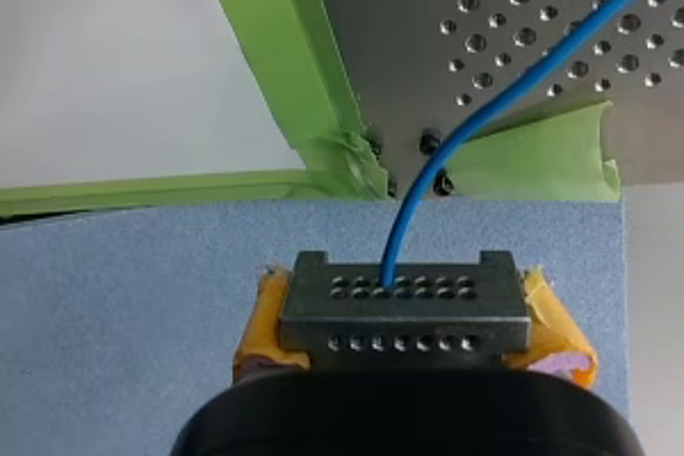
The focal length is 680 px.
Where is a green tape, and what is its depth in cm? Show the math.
Position in the image: (534, 163)
Edge pixels: (450, 170), (599, 152)
Size in pixels = sqrt((599 - 450)**2 + (170 - 152)**2) = 150 px
Actual size ~ 7.2 cm
Depth = focal length * actual size / size in pixels = 680 * 7.2 / 150 = 32.6 cm
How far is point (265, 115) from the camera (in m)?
0.341
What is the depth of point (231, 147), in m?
0.365
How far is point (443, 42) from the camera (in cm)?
29.0
